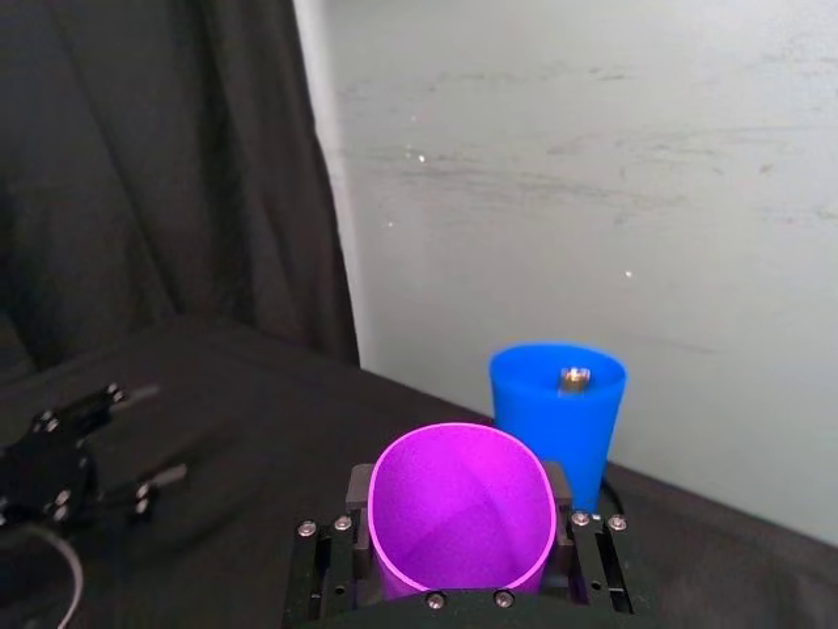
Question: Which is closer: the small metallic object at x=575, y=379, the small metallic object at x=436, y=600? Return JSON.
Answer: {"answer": "small metallic object at x=436, y=600"}

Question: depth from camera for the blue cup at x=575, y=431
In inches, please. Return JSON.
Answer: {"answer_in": 8.6}

